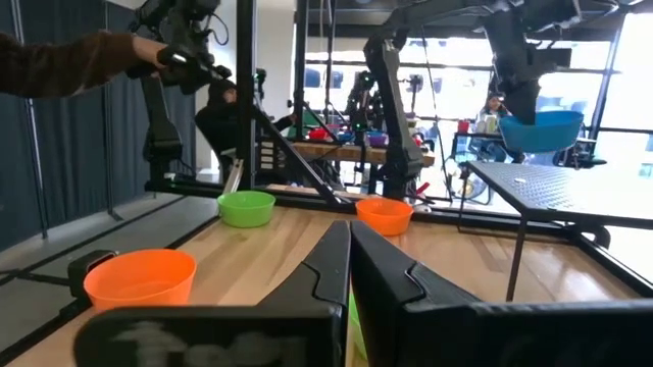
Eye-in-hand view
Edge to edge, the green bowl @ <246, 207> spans 11 cm.
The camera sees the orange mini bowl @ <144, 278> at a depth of 43 cm.
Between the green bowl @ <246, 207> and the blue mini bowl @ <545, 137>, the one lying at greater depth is the green bowl.
